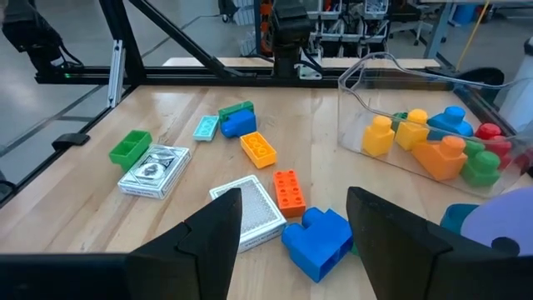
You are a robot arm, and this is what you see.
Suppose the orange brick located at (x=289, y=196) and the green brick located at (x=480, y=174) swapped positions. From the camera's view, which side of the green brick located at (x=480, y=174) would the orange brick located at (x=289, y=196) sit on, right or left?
Right.
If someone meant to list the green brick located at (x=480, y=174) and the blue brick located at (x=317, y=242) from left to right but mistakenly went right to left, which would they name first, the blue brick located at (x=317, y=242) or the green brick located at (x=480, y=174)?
The green brick.
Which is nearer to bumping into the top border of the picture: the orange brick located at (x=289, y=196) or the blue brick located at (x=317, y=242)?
The orange brick.
